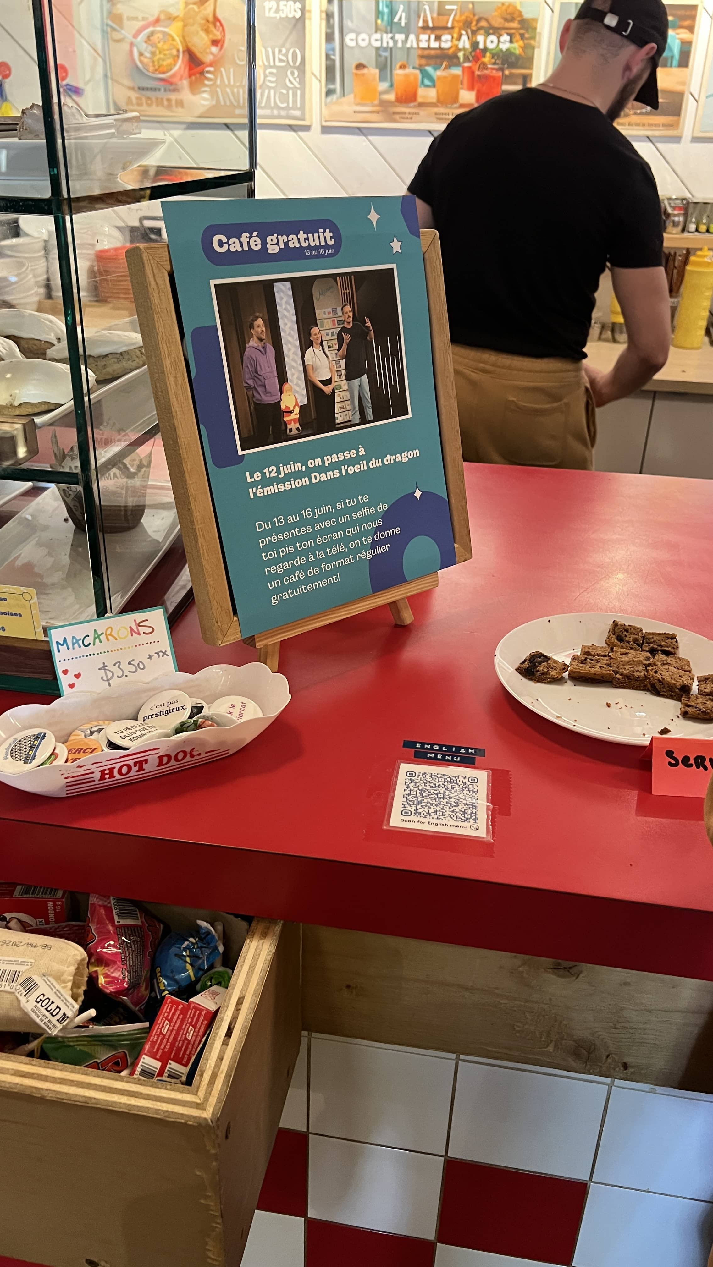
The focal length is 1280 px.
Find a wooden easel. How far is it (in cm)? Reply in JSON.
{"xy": [196, 477], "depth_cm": 124.7}
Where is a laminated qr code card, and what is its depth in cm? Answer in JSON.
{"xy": [442, 800], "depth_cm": 119.3}
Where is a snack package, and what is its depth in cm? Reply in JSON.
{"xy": [121, 948], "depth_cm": 118.5}
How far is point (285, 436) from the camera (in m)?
1.314
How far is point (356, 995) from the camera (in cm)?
132.1
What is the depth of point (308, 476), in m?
1.336
